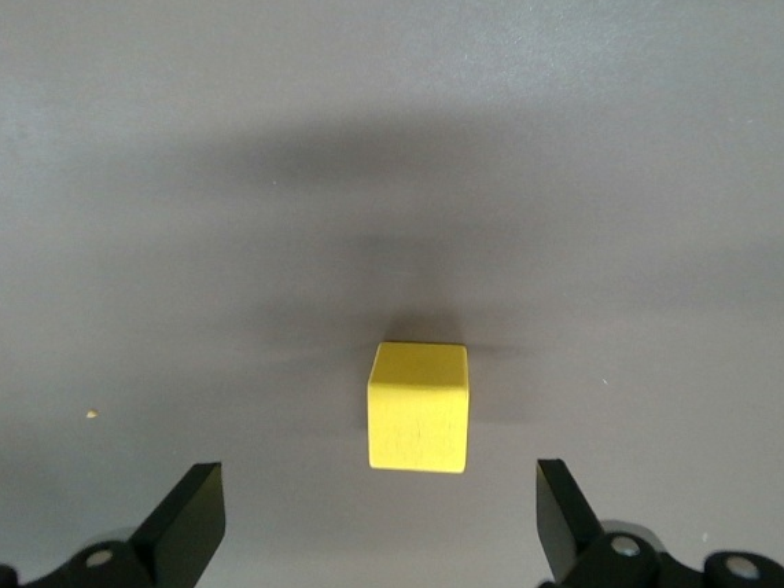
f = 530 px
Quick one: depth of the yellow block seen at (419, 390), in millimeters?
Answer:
About 256 millimeters
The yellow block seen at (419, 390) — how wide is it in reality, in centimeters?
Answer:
About 4.8 centimeters
